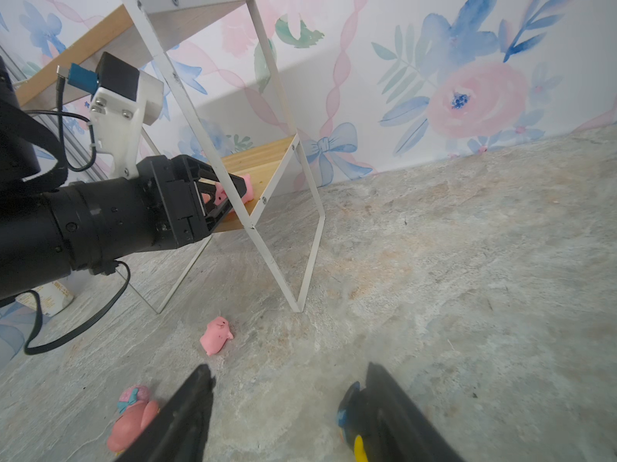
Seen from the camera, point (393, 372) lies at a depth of twenty-seven centimetres.
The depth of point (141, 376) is thirty-seven centimetres.
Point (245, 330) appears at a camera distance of thirty-seven centimetres.
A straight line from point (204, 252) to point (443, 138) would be fifty-four centimetres long.
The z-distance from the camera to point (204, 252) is fifty-six centimetres.
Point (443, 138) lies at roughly fifty-two centimetres from the camera.
